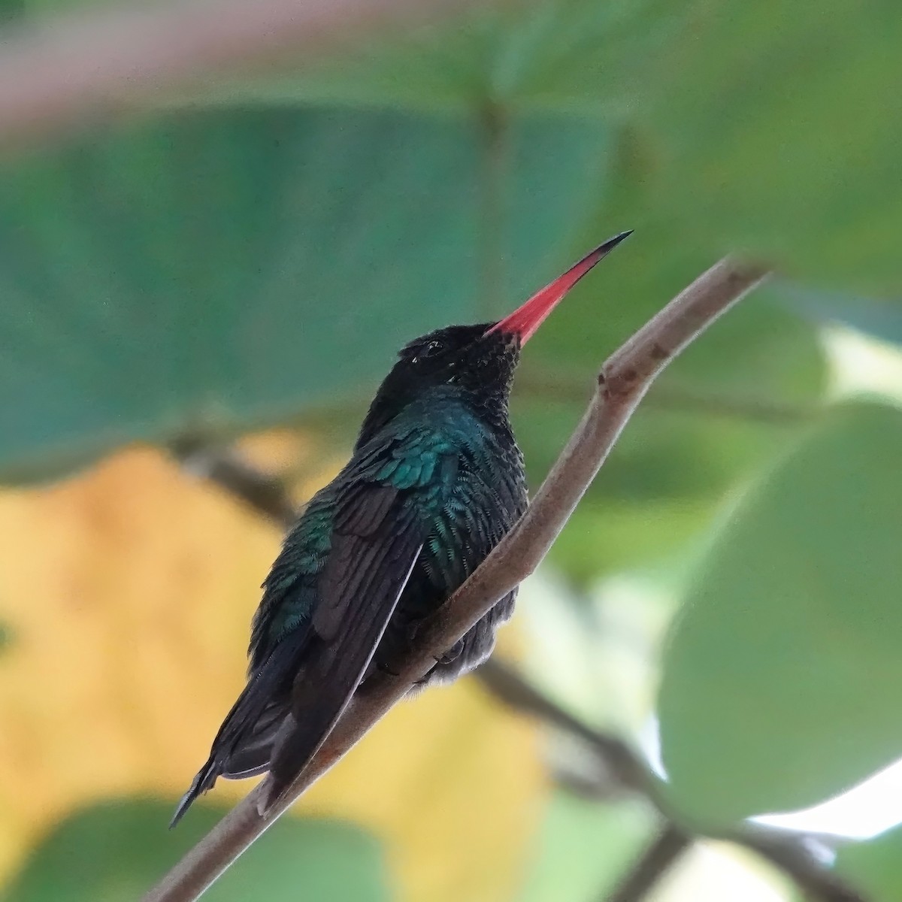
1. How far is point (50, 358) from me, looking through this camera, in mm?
193
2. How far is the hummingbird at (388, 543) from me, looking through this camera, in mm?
192
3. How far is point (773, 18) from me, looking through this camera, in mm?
125
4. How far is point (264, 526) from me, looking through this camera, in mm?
229
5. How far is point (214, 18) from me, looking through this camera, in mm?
115
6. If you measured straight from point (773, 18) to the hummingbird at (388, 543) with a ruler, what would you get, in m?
0.09
